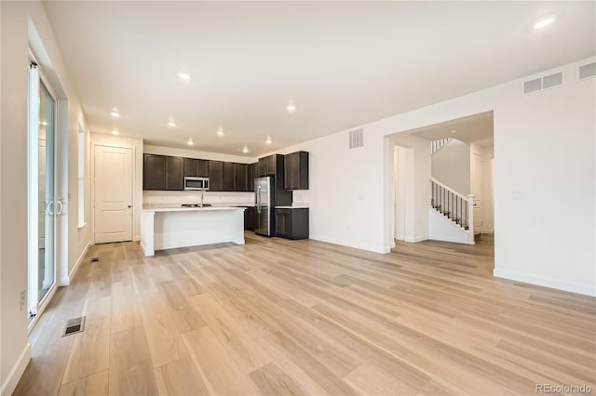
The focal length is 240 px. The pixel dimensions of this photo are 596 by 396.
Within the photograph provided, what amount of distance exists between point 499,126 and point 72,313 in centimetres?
536

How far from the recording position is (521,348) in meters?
1.72

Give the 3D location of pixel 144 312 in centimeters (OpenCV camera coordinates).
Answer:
(-144, 108, 228)

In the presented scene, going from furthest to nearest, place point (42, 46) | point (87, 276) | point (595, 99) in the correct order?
point (87, 276) > point (595, 99) > point (42, 46)

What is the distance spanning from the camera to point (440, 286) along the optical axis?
293 cm

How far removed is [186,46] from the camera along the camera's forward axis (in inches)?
95.0

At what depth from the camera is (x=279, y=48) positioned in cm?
245

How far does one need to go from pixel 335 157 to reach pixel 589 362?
4.77m

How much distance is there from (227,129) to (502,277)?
17.8 ft

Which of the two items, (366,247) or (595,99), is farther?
(366,247)

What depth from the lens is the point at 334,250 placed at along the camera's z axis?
4973 mm

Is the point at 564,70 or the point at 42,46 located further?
the point at 564,70

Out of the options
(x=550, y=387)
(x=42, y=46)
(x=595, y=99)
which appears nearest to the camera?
(x=550, y=387)

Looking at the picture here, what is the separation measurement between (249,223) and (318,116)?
4.82 metres

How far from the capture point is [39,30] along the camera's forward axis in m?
1.88

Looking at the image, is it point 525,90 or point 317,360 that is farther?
point 525,90

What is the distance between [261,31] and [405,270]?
3.52 meters

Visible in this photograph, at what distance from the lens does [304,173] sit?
21.3 ft

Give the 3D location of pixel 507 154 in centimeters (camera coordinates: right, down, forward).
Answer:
(279, -58, 323)

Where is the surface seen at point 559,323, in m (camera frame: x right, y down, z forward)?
(2.22, 1.07, 2.05)

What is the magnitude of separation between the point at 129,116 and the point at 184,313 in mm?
4029

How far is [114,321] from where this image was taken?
2123mm

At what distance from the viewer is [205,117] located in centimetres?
453
